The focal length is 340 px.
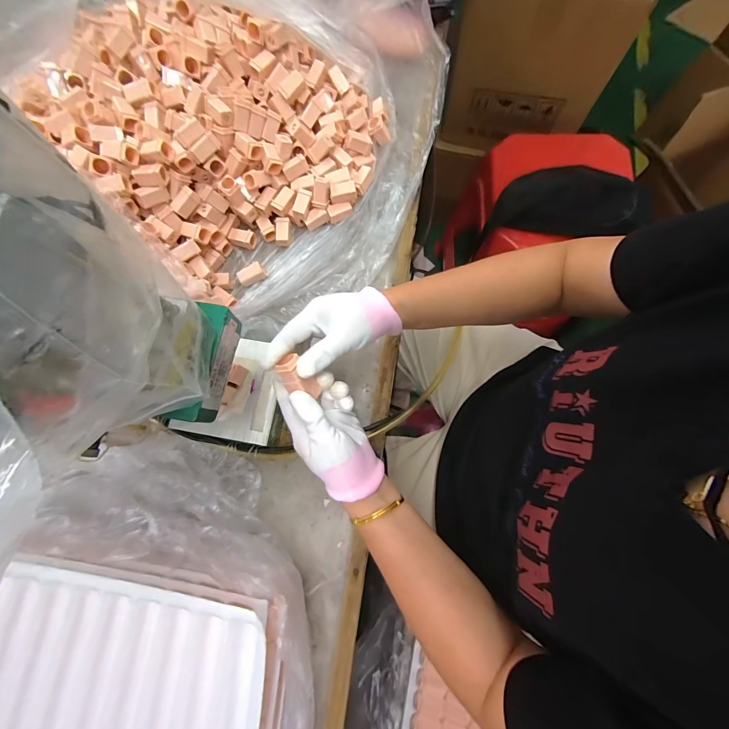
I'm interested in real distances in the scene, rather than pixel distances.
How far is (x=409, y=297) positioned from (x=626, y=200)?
1.788 feet

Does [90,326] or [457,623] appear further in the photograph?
[457,623]

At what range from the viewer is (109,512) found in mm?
317

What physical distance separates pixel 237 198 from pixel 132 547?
0.439 metres

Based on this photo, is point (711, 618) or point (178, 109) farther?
point (178, 109)

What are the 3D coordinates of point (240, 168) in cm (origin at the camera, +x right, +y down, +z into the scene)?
(-17.1, -27.0, 46.1)

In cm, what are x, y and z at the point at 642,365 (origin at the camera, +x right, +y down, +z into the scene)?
(19.1, 0.1, 23.1)

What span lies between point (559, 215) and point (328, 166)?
45.1cm

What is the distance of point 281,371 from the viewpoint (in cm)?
32.0

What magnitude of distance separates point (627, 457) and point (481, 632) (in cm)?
19.5

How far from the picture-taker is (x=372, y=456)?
0.343m

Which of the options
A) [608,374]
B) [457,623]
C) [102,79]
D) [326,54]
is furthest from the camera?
[326,54]

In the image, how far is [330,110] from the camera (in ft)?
1.579

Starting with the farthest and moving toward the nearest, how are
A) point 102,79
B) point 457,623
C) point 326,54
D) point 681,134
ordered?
point 681,134, point 326,54, point 102,79, point 457,623

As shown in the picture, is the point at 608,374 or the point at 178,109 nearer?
the point at 608,374

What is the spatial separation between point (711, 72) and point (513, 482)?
1513 mm

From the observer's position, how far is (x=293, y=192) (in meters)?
0.473

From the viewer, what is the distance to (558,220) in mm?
641

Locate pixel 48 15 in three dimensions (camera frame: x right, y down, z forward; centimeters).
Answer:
(-37.1, -41.0, 39.3)

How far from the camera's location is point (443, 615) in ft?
0.961

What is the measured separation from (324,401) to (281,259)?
24.4 cm

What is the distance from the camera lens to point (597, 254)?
32.4 cm

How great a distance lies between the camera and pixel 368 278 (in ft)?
1.510
